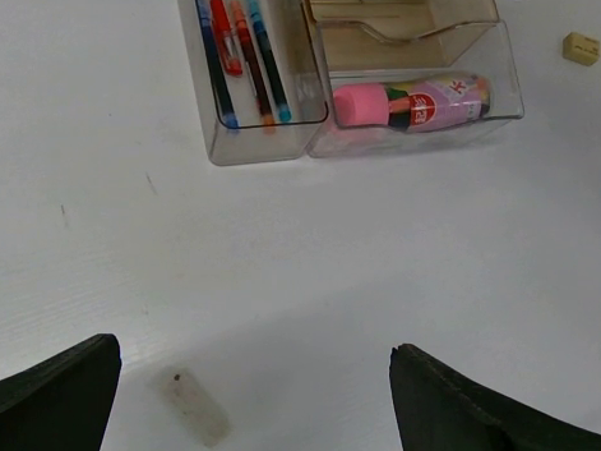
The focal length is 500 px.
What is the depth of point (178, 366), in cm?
34.6
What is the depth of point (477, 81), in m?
0.396
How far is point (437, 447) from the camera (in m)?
0.107
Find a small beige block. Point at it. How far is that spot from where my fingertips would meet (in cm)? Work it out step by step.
Where the fingertips would meet: at (251, 350), depth ≈ 14.9 cm
Small beige block: at (582, 50), depth ≈ 48.1 cm
Ahead = object depth - fingertip depth = 48.1 - 14.9 = 33.2 cm
Right of the fingertips ≈ 30.8 cm
Down from the fingertips ≈ -25.3 cm
Distance = √(ahead² + right² + down²) = √(33.2² + 30.8² + (-25.3)²) = 51.9 cm
